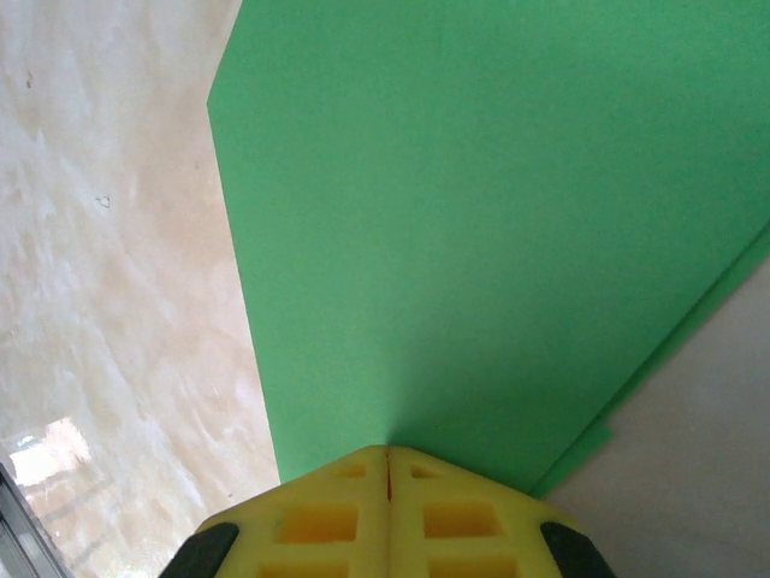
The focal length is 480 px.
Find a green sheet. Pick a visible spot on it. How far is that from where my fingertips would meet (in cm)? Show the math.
Where the fingertips would meet: at (388, 473), depth ≈ 9.3 cm
Green sheet: at (481, 217), depth ≈ 7.3 cm
Forward = object depth − fingertip depth = 7.3 − 9.3 = -2.0 cm
Right of the fingertips ≈ 1.4 cm
Down from the fingertips ≈ -4.7 cm
Total distance = √(forward² + right² + down²) = √((-2.0)² + 1.4² + (-4.7)²) = 5.3 cm
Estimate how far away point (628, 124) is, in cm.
6.0
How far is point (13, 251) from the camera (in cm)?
18.8
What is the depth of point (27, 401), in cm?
20.7
